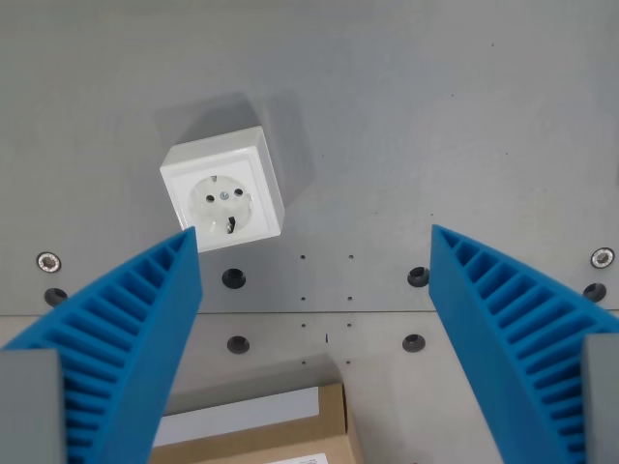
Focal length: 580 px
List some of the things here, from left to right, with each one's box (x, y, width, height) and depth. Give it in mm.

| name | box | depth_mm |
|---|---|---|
| cardboard box | [149, 384, 214, 80] | 428 |
| white power socket | [161, 127, 123, 125] | 374 |

